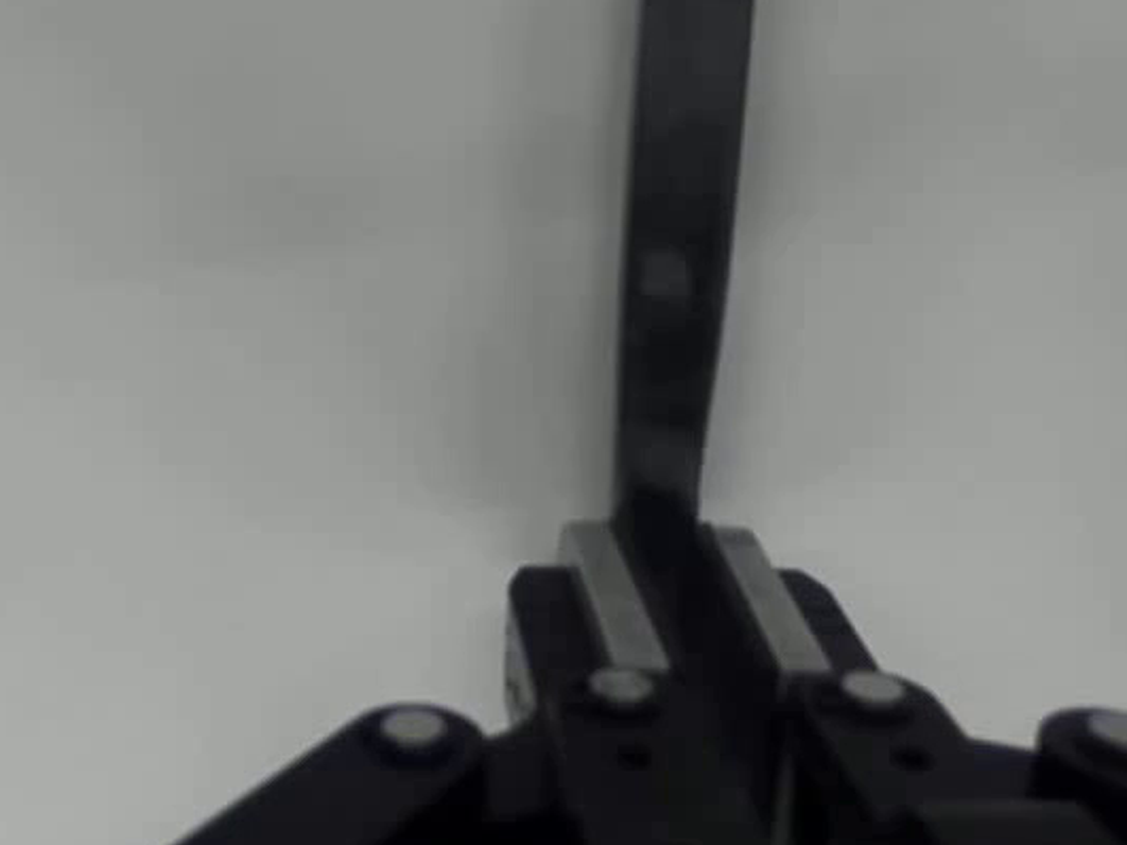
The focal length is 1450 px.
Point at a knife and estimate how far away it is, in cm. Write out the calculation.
Location: (690, 143)
Endpoints: (629, 150), (739, 160)
Size in the image = sqrt((739 - 629)^2 + (160 - 150)^2) = 110 px
Physical size: about 1.1 cm
Depth = focal length * physical size / size in the image = 1450 * 1.1 / 110 = 14.5 cm
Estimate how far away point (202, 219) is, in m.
0.16
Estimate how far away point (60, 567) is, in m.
0.17
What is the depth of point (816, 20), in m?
0.15
